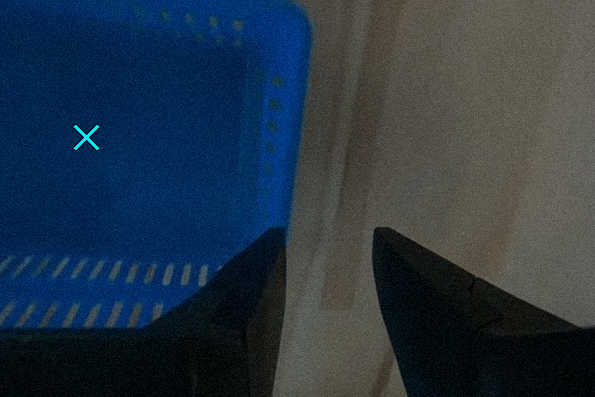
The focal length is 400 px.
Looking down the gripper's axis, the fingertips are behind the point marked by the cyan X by 2.5 inches.
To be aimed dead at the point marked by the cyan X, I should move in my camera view up.
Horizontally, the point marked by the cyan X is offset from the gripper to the left.
